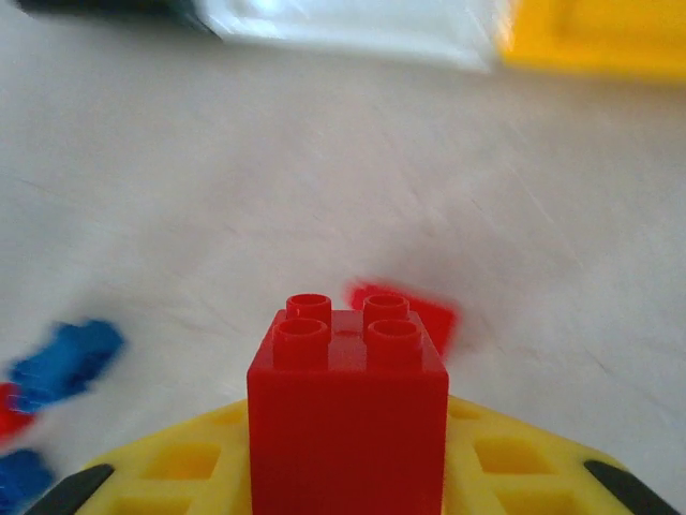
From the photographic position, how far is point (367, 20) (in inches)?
6.12

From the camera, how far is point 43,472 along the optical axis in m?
0.248

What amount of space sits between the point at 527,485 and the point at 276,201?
0.560 ft

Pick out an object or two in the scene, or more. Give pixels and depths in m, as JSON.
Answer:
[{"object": "red brick", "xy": [345, 413], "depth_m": 0.064}]

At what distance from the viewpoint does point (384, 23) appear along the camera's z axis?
6.05 inches

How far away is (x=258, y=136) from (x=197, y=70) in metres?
0.053

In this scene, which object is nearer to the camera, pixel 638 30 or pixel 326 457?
pixel 326 457

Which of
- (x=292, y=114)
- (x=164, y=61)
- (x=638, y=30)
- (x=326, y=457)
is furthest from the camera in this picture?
(x=164, y=61)

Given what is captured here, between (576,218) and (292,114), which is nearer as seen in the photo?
(576,218)

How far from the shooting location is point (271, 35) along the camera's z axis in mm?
174

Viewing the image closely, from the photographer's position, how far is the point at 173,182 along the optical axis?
226 millimetres

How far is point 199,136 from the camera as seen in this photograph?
22.0 cm

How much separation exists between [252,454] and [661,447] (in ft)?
0.552

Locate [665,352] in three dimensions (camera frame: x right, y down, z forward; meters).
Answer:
(0.123, 0.035, 0.157)

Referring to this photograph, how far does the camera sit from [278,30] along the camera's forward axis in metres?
0.171

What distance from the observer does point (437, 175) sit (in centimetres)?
18.3

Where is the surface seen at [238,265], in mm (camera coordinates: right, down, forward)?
(-50, 3, 214)

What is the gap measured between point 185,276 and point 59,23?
0.577ft
